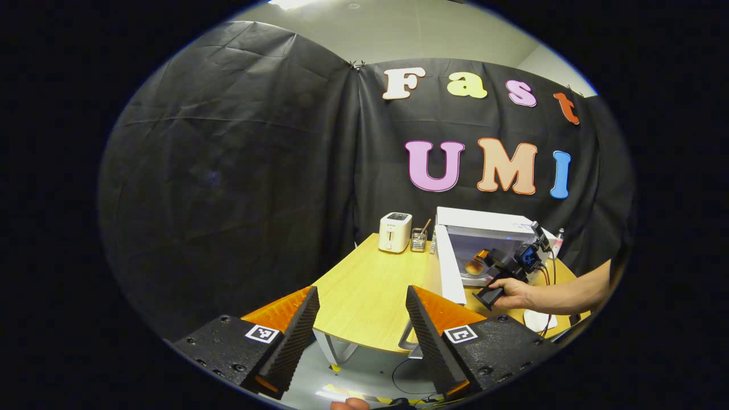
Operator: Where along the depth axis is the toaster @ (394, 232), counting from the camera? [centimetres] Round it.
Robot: about 74 cm
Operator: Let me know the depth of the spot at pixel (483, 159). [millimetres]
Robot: about 732 mm
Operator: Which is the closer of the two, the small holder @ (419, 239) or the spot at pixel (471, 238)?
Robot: the spot at pixel (471, 238)
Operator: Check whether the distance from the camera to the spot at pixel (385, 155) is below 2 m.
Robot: yes
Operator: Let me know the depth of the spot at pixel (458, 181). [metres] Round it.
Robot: about 0.82 m
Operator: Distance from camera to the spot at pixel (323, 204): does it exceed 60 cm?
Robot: yes
